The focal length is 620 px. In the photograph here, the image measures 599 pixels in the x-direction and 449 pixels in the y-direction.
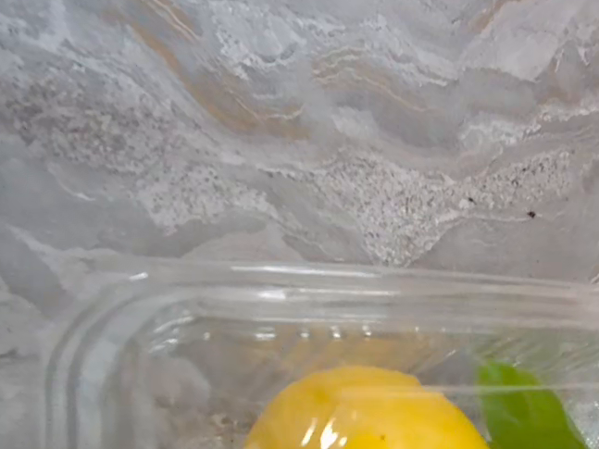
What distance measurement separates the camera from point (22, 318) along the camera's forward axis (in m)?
0.153

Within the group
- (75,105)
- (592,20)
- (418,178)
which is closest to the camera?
(75,105)

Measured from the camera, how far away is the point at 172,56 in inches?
7.26

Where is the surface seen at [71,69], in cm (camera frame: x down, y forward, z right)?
(-3.1, 17.6, -4.9)

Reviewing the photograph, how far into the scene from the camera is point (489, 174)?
202mm

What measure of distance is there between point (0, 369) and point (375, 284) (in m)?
0.086

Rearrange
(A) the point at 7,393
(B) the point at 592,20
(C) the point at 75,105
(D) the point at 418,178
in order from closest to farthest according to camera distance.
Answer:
(A) the point at 7,393 → (C) the point at 75,105 → (D) the point at 418,178 → (B) the point at 592,20

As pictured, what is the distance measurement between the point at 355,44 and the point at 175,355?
102mm

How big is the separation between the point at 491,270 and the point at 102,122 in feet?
0.355

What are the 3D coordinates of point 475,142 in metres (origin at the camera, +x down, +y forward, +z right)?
(-0.025, 0.204, 0.057)

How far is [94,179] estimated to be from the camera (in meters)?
0.168

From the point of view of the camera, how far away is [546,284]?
19.4 centimetres

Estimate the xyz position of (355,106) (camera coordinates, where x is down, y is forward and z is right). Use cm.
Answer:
(-3.2, 19.6, 1.8)

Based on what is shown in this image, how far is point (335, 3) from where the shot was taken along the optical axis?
205 mm

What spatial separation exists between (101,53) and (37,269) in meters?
0.053

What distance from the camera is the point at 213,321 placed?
0.532 feet

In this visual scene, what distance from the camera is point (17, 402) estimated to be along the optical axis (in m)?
0.146

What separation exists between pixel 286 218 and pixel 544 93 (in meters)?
0.109

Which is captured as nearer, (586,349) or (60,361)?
(60,361)

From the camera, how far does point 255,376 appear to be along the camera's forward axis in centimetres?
16.0

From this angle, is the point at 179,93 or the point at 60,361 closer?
the point at 60,361

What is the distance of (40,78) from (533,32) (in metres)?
0.154
